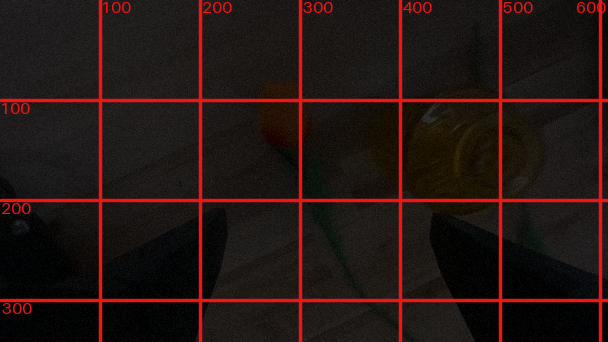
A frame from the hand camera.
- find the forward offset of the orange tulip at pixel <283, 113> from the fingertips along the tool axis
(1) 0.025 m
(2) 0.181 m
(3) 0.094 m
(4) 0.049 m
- 3
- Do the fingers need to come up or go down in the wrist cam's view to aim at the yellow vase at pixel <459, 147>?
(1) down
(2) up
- 2
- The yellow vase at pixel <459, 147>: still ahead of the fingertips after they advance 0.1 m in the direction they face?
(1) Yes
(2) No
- 2
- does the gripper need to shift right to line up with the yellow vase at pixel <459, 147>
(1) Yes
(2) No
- 1
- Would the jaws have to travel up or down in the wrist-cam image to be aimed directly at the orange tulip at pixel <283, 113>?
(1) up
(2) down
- 1
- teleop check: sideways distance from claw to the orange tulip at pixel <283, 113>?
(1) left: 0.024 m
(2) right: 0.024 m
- 1
